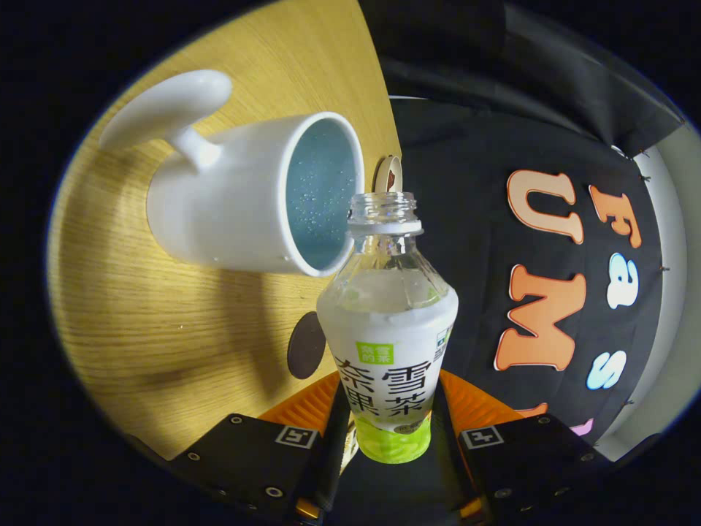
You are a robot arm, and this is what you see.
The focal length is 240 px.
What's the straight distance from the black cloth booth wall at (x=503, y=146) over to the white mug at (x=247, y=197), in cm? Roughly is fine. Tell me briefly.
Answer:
About 95 cm apart.
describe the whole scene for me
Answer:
A gripper with orange fingers holds an uncapped clear plastic bottle with a white and green label, next to a white mug on a light wooden table. Behind it is a black backdrop with colorful cut-out letters, and the view is rotated sideways with dark fisheye edges.
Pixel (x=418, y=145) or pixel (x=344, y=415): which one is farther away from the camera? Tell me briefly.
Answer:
I'd go with pixel (x=418, y=145).
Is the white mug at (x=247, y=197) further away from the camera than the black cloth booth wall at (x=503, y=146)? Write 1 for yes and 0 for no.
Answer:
0
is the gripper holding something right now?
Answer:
Yes, it is.
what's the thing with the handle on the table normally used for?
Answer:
Drinking hot or cold beverages.
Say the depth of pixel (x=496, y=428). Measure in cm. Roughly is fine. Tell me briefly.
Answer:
Pixel (x=496, y=428) sits about 6 cm away.
